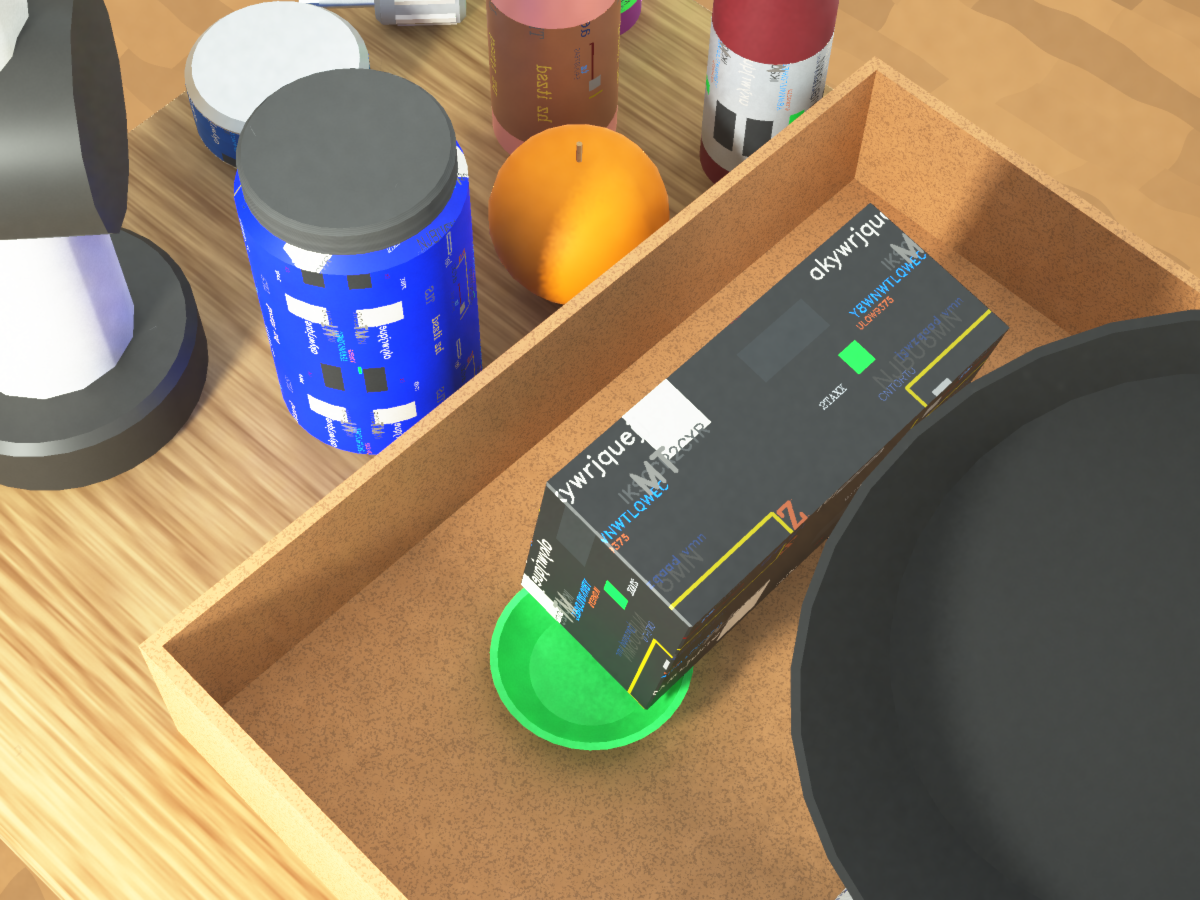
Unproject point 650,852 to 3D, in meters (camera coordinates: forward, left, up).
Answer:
(0.675, -0.019, -0.149)

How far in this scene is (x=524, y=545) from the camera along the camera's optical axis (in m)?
0.742

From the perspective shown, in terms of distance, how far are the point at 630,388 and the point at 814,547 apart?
119 mm

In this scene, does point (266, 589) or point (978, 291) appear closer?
point (266, 589)

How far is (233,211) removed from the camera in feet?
2.739

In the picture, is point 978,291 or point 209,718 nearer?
point 209,718

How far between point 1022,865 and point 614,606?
0.531 feet

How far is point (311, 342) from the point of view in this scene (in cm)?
69.7

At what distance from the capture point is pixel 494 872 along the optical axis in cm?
67.0

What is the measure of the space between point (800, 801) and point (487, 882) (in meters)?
0.121

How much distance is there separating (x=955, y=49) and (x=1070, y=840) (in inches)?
65.51

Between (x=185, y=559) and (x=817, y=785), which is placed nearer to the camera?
(x=817, y=785)

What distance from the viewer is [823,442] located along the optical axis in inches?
24.78

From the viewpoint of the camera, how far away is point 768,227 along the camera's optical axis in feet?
2.646

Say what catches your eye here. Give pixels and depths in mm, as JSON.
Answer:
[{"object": "box", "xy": [751, 452], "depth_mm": 624}]

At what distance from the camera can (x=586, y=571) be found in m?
0.636

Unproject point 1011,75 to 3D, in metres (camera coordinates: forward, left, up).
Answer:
(2.093, -0.474, 0.431)

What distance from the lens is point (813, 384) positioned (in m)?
0.638
